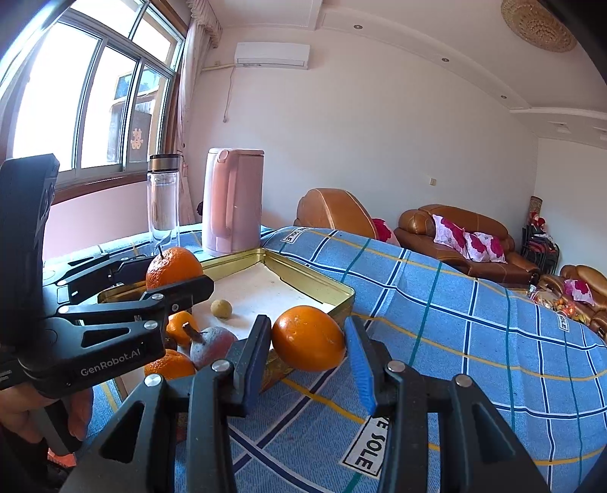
dist the surface at [484, 305] to the smooth stemless orange fruit at [308, 338]: 35.4 cm
camera-to-smooth stemless orange fruit at [308, 338] distance: 11.0 cm
est. distance the surface at [265, 297] to the surface at [255, 206]: 22.3 cm
range the surface at [335, 179] to the surface at [290, 346]: 253.4 cm
the surface at [484, 305] z-depth: 30.0 cm
